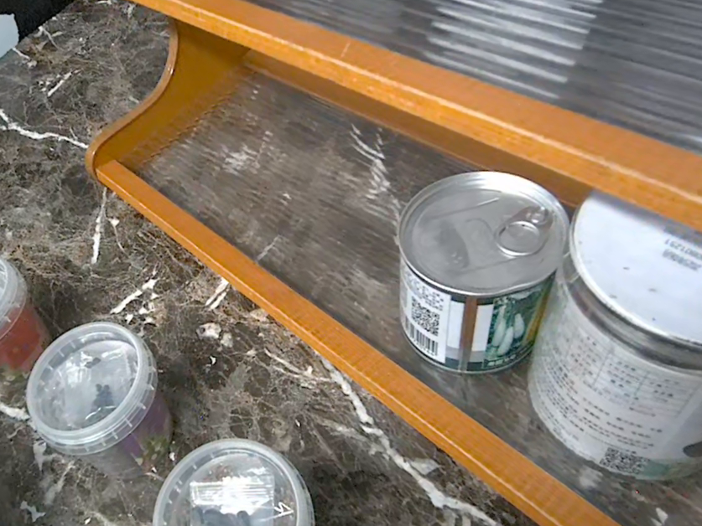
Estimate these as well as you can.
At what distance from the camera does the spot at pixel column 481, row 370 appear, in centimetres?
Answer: 31.0
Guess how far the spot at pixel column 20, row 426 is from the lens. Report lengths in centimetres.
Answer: 32.5
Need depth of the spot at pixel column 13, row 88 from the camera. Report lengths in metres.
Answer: 0.587
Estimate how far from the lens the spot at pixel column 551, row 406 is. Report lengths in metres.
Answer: 0.273
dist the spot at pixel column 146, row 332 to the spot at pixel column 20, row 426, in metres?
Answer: 0.101
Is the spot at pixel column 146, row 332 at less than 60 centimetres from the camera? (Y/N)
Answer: Y
